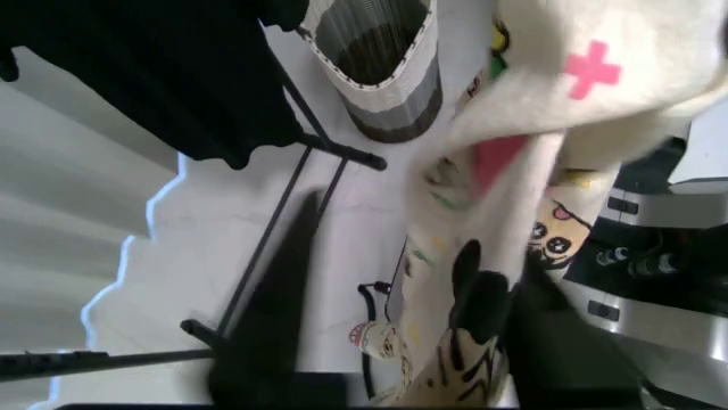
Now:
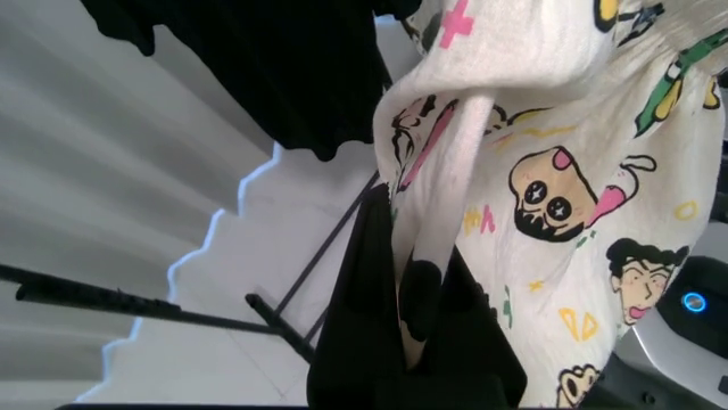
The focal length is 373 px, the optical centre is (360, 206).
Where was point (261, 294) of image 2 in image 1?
[197, 318]
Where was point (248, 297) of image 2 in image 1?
[184, 325]
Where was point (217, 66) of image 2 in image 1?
[99, 88]
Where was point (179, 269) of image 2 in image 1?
[93, 309]
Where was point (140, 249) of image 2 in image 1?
[42, 300]
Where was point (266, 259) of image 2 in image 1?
[194, 279]
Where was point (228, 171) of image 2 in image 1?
[131, 195]
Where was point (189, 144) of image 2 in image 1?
[80, 173]
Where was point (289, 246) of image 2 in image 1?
[216, 262]
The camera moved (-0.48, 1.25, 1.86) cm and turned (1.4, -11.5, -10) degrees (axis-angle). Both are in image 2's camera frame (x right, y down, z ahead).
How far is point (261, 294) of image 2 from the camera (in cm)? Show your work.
Match in image 1: (197, 318)
Lens distortion: small
Without the rotation = (197, 318) rotated by (-1.4, 11.5, 10) degrees = (263, 298)
Disparity in y = 298 − 294 = 4 px, too small to triangulate
Depth ≈ 126.1 cm
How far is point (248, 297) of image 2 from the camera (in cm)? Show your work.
Match in image 1: (184, 325)
Lens distortion: small
Without the rotation = (184, 325) rotated by (-1.4, 11.5, 10) degrees = (250, 302)
Disparity in y = 302 − 297 = 5 px, too small to triangulate
Depth ≈ 123.4 cm
